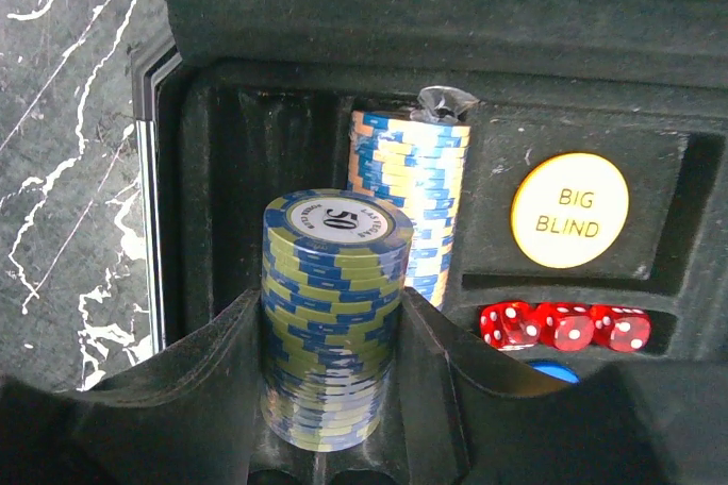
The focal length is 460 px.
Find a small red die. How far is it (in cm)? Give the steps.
Position in the image: (623, 324)
Endpoints: (620, 306), (620, 351)
Apparent size = 351 - 306 = 45 px
True size ≈ 1.9 cm
Distance = focal length · true size / apparent size = 460 · 1.9 / 45 = 19.4 cm
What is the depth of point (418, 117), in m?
0.138
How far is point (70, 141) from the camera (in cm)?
17.8
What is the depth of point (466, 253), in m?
0.196
